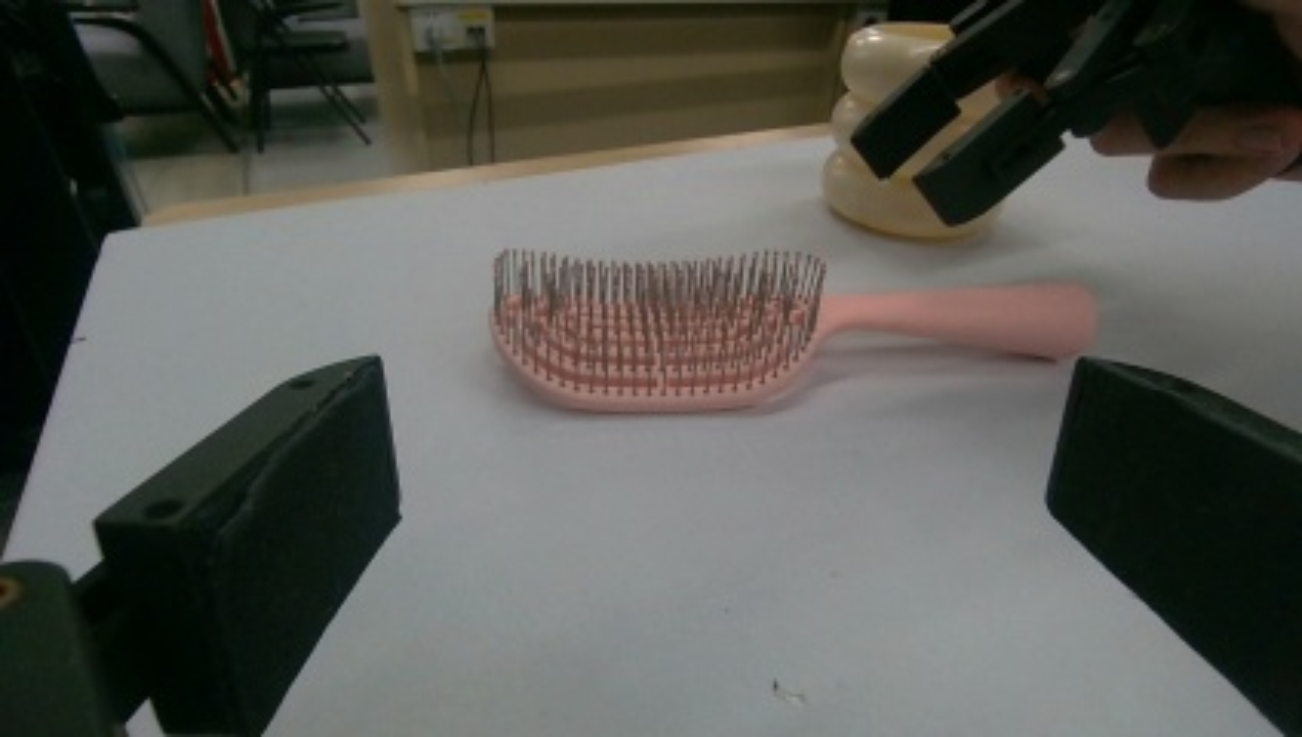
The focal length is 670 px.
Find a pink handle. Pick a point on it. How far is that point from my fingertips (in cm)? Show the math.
Where the fingertips would meet: at (710, 380), depth ≈ 11.2 cm
Pink handle: at (1027, 317), depth ≈ 25.1 cm
Forward = object depth - fingertip depth = 25.1 - 11.2 = 13.9 cm
Right of the fingertips ≈ 13.3 cm
Down from the fingertips ≈ -2.1 cm
Total distance = √(forward² + right² + down²) = √(13.9² + 13.3² + (-2.1)²) = 19.4 cm
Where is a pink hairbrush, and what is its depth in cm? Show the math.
Location: (686, 336)
Edges: (492, 331), (1091, 331)
Size in pixels = 1091 - 492 = 599 px
Actual size ≈ 22.4 cm
Depth = focal length · actual size / size in pixels = 670 · 22.4 / 599 = 25.1 cm
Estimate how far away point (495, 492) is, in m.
0.20
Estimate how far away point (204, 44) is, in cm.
299.1
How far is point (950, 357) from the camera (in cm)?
26.8
